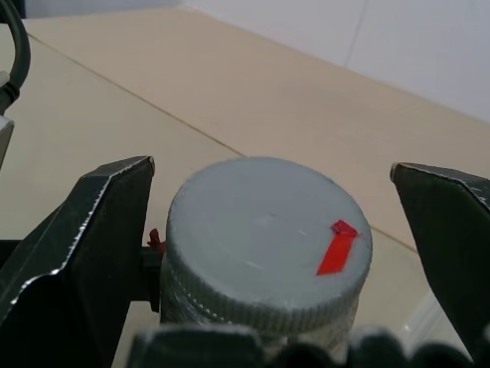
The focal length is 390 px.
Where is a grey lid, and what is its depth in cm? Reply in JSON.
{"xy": [250, 221], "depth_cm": 7.8}
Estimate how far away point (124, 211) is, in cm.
7.8
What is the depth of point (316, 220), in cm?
8.3
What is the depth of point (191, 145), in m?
0.38
